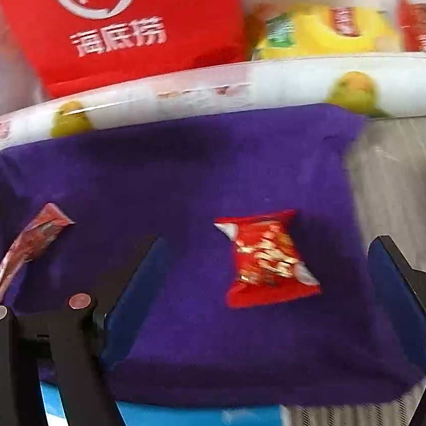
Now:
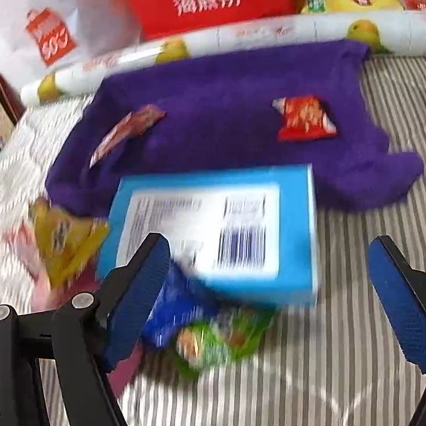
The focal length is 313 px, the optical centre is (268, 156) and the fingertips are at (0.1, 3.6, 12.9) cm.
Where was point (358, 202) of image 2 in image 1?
[348, 399]
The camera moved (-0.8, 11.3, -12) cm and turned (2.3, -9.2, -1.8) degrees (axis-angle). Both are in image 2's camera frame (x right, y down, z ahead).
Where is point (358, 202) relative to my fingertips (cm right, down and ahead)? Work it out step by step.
Same point in image 1: (348, 399)
Lens distortion: too large to triangulate
Depth ≈ 24.4 cm
Right of the camera ≈ 7.3 cm
Down from the camera ≈ 3.7 cm
From the fingertips = (right, down, depth) − fingertips = (7.3, 3.7, 24.4) − (0.1, 3.6, 12.9) = (7.2, 0.1, 11.5) cm
Between the fingers? no
